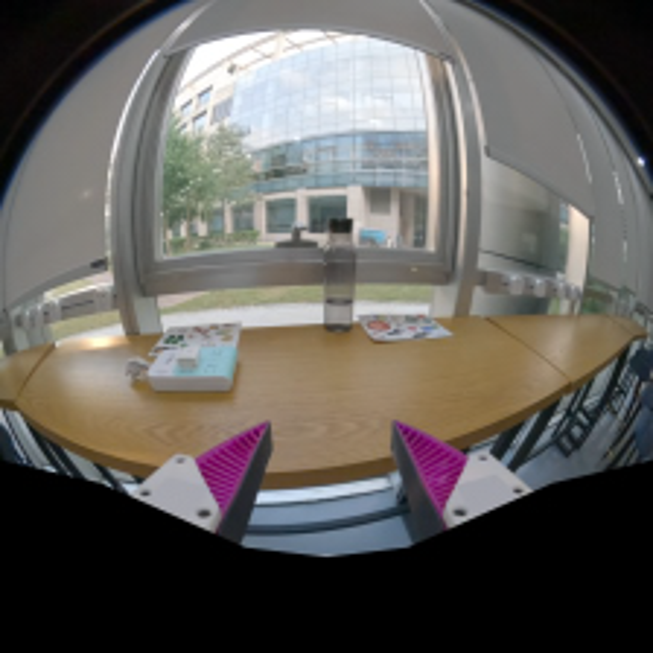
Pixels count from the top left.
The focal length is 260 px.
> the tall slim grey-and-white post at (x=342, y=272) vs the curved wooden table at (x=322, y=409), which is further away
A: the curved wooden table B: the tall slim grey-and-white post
B
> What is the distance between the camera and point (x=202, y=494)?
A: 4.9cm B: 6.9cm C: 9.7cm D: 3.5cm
B
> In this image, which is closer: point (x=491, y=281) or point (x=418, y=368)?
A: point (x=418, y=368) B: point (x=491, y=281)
A
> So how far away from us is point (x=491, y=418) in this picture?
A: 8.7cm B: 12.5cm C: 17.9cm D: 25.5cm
C
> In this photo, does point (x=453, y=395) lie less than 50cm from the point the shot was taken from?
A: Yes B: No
A
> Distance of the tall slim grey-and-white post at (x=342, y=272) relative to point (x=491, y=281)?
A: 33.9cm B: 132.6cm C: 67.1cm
A
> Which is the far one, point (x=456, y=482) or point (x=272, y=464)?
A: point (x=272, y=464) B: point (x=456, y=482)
A
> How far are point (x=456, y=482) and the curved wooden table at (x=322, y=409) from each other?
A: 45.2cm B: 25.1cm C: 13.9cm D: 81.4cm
C
